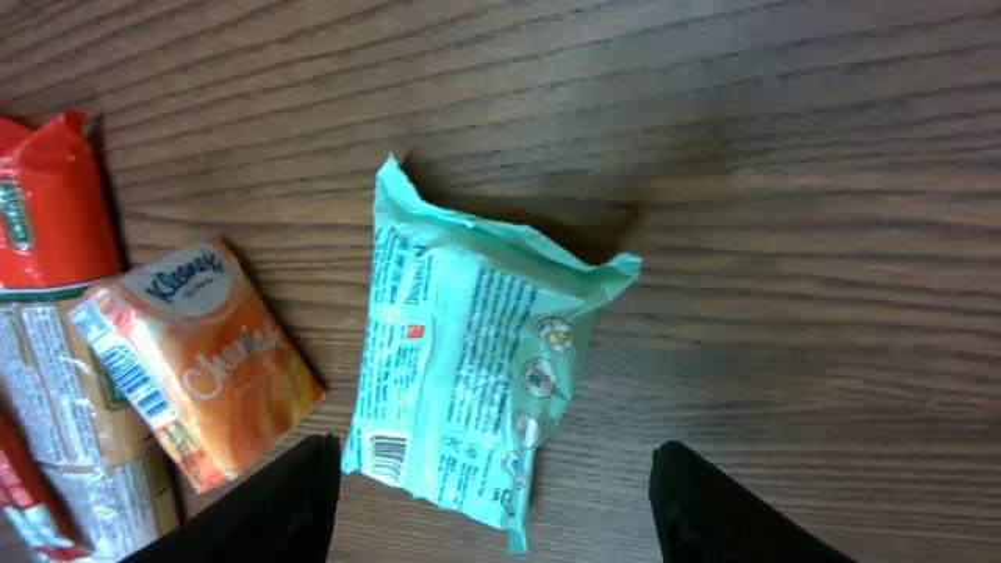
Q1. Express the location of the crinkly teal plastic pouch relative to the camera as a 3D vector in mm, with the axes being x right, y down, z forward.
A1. (-3, 6, 144)

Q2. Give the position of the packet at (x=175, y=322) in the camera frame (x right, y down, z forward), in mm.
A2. (-102, 14, 160)

